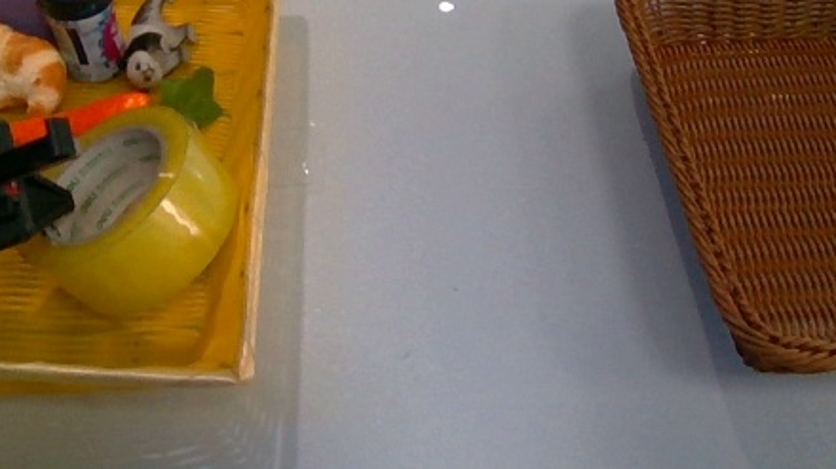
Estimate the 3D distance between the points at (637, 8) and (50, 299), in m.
0.451
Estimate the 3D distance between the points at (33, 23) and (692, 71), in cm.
49.6
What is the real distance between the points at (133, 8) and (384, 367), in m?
0.348
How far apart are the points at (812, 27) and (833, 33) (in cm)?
1.8
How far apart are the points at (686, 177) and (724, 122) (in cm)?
13.1
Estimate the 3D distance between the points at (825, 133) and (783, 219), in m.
0.723
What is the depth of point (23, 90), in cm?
53.0
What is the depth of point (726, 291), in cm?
38.7
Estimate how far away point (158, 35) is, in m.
0.556
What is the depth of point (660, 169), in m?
0.450
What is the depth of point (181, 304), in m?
0.436
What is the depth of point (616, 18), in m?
0.552
